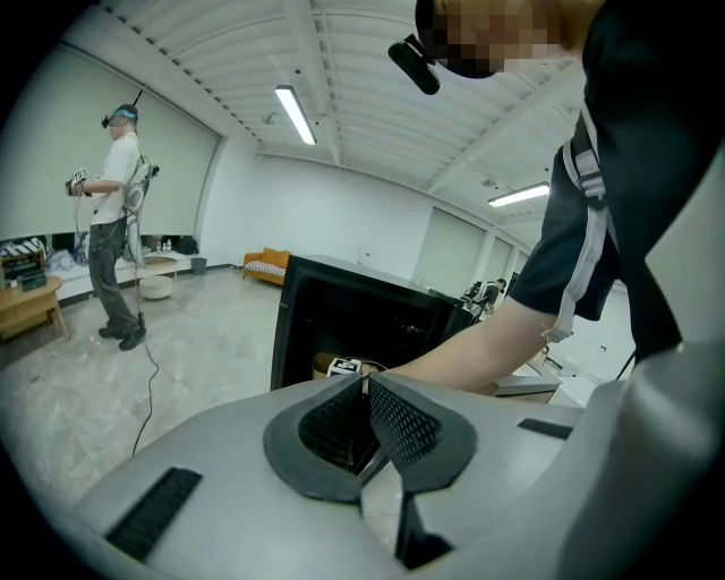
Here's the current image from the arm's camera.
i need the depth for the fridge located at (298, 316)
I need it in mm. The fridge located at (298, 316) sits 391 millimeters from the camera.
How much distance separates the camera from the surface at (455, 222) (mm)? The estimated depth of the surface at (455, 222) from the camera is 3849 millimeters.
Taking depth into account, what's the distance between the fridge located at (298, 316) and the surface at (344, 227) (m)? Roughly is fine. The straight-line distance between the fridge located at (298, 316) and the surface at (344, 227) is 3.66 meters.
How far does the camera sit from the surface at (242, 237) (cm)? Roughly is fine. From the lens, the surface at (242, 237) is about 356 centimeters away.
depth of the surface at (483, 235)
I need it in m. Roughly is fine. The surface at (483, 235) lies at roughly 3.92 meters from the camera.
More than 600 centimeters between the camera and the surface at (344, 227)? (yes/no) no
